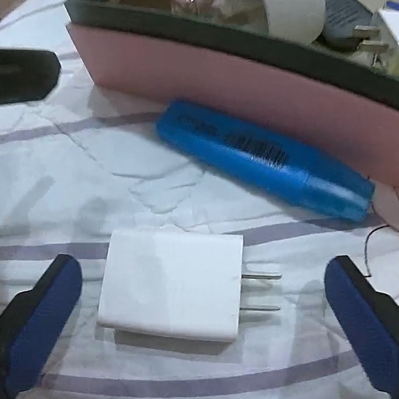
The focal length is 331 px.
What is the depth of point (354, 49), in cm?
17.1
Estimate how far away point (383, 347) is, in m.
0.063
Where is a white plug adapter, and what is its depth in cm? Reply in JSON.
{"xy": [172, 294], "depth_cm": 10.8}
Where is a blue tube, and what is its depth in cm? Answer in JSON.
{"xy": [260, 160], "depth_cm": 13.8}
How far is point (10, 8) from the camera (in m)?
0.905
